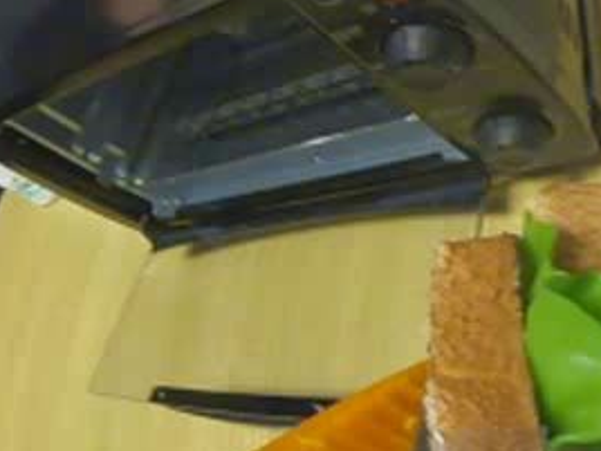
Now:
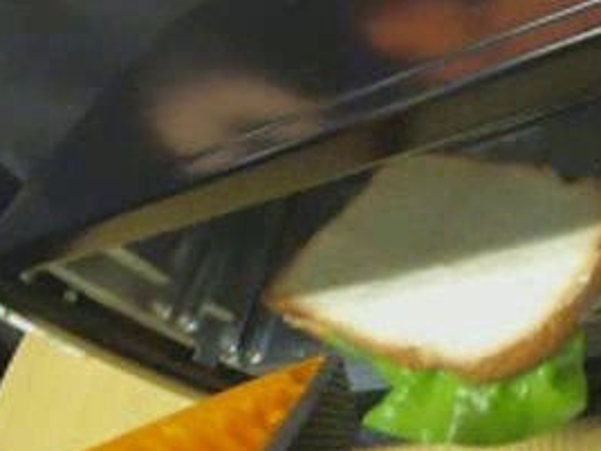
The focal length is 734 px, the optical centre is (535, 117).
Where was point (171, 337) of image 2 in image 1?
[83, 167]
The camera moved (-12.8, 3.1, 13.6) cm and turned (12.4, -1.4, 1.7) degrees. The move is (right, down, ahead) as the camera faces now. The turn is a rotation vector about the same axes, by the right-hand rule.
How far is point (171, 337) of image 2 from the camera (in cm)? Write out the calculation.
Match in image 1: (83, 167)
Lens distortion: too large to triangulate
Depth ≈ 26.8 cm
